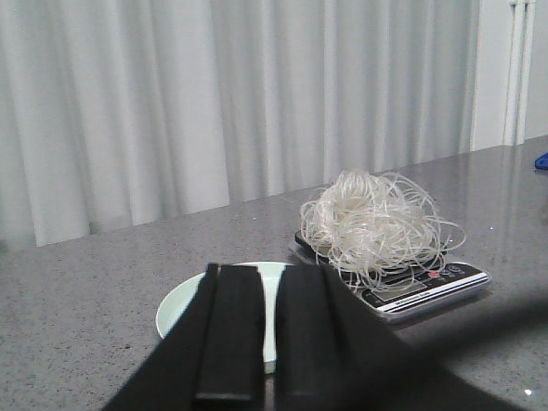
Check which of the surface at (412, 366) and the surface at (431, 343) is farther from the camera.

the surface at (431, 343)

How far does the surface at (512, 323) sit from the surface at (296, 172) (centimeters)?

56.2 centimeters

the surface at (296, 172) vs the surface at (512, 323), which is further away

the surface at (296, 172)

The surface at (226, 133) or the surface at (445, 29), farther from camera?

the surface at (445, 29)

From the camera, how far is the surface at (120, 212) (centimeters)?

78.1 centimeters

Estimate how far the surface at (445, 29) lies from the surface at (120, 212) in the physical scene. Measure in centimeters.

79.7 centimeters

